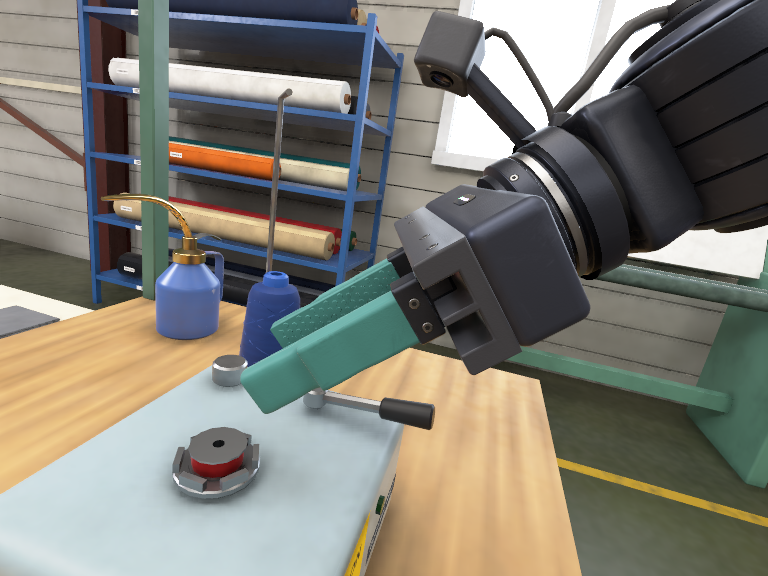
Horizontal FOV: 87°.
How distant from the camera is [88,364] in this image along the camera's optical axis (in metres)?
0.442

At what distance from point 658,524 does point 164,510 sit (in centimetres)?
190.0

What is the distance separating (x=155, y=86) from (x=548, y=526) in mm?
685

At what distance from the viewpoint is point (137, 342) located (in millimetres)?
505

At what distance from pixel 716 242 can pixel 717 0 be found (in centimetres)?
249.4

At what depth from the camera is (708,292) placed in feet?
5.823

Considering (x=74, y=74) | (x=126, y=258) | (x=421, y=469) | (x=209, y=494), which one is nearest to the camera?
(x=209, y=494)

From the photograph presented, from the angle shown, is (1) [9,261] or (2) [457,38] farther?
(1) [9,261]

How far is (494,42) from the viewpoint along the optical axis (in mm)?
2375

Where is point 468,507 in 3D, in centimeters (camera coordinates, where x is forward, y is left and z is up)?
(32.6, -6.8, -17.6)

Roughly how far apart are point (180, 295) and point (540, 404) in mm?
469

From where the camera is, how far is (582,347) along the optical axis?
2.577 meters

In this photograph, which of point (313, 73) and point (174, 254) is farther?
point (313, 73)

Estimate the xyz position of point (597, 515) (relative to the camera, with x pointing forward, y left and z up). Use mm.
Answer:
(1506, -793, -845)

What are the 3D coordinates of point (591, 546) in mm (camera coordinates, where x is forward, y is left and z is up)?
(1365, -699, -870)

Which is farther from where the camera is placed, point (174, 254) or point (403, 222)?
point (174, 254)

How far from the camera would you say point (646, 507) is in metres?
1.585

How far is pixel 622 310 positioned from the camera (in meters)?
2.466

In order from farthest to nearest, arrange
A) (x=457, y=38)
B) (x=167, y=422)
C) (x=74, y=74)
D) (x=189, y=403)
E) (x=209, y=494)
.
(x=74, y=74) → (x=189, y=403) → (x=167, y=422) → (x=209, y=494) → (x=457, y=38)

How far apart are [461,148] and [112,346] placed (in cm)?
241.7

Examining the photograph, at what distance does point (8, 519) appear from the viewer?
0.170m

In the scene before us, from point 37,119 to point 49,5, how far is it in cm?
85.1

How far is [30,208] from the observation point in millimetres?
3542
